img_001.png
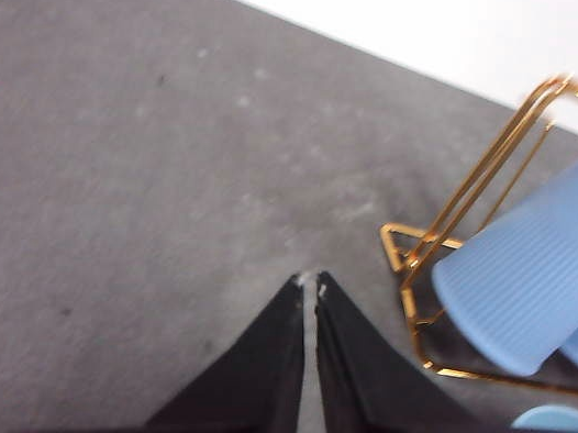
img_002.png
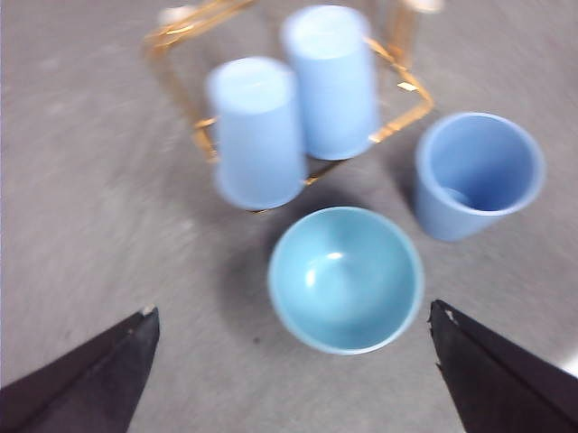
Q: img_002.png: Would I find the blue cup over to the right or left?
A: right
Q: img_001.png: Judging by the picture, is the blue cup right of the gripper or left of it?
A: right
